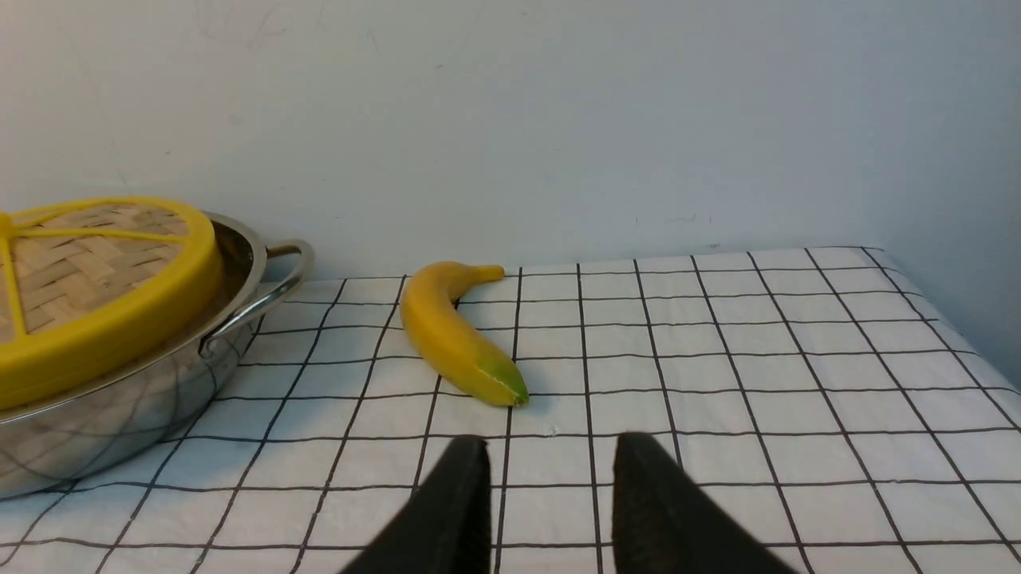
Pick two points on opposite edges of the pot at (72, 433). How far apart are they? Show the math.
Physical size ≈ 22.4 cm
Edges: (13, 496), (275, 244)
Apparent size = √((275 - 13)² + (496 - 244)²) = 364 px
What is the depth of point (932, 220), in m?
0.61
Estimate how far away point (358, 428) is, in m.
0.43
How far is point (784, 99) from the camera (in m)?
0.55
